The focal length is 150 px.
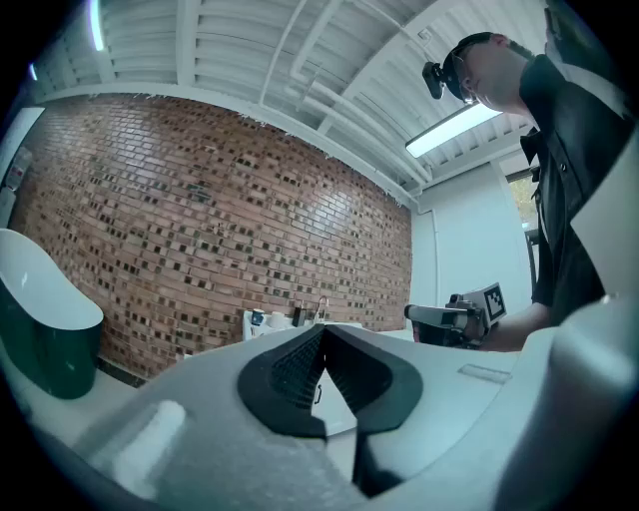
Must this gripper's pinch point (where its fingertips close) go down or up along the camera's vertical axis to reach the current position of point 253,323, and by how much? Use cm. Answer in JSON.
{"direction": "down", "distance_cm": 37.9}

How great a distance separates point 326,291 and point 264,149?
134.3 cm

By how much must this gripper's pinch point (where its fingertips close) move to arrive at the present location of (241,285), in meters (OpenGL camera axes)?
(-0.536, -0.166, -0.813)

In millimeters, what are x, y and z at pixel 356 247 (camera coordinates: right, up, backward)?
(349, 57, -1434)

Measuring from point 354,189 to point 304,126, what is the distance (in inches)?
32.56

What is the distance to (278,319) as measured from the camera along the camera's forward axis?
0.89m

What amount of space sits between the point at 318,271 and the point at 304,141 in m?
1.30

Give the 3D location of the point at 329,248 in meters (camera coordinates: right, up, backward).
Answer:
(0.079, 0.042, -1.286)

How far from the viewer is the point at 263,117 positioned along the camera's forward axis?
3.674ft

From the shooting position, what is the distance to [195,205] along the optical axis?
2.736ft

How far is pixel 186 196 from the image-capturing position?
2.643 feet

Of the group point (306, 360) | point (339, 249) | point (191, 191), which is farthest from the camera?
point (339, 249)

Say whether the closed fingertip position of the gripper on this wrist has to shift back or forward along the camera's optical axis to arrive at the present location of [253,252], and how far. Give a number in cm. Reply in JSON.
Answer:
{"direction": "forward", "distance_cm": 88.1}

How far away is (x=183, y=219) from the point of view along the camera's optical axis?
2.585 ft

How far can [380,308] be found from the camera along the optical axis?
4.864ft

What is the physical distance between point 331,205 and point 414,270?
1.40 meters

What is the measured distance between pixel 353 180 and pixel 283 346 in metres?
1.76

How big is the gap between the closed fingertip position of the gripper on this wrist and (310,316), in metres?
1.10

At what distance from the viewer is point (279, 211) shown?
111.7 cm

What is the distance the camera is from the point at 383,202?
1761mm

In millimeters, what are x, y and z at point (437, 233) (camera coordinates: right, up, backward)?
(1471, 250, -1617)

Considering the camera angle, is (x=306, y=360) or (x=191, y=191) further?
(x=191, y=191)

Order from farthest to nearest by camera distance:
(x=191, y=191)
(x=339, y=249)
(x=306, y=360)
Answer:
1. (x=339, y=249)
2. (x=191, y=191)
3. (x=306, y=360)

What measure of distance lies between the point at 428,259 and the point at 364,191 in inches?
45.80

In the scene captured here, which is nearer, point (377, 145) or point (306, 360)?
point (306, 360)

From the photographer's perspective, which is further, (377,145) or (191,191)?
(377,145)

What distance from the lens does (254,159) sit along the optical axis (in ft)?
3.50
